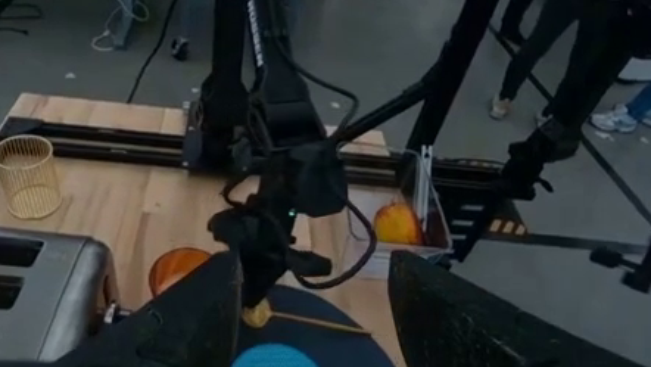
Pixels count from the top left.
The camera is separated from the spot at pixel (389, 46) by 3.42 m.
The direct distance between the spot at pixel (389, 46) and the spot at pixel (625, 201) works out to 1.72 m.
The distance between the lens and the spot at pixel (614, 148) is 3.09 m.
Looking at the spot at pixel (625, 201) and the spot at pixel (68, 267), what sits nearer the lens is the spot at pixel (68, 267).
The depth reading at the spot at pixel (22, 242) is 0.44 m.
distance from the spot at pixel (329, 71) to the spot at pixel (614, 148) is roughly 1.81 m
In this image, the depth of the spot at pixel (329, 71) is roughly 2.97 m.
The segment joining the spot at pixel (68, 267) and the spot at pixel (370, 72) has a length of 2.79 m.
